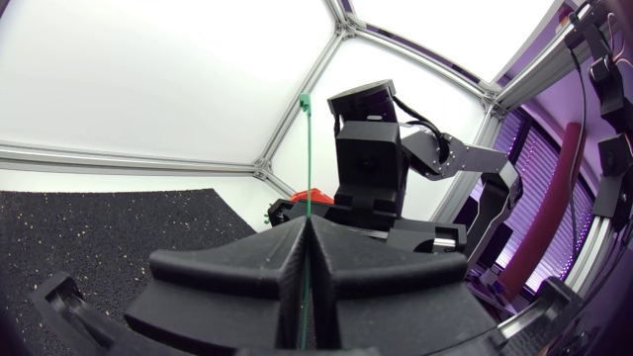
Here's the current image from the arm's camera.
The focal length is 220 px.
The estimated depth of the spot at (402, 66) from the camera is 795 mm.
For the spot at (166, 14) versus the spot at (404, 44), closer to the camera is the spot at (166, 14).
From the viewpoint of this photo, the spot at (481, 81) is 612 mm away.
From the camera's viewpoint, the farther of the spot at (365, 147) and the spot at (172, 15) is the spot at (172, 15).
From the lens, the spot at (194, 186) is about 572 mm away.
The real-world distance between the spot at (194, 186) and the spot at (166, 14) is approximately 453 mm.
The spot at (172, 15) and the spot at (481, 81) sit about 977 mm from each other.
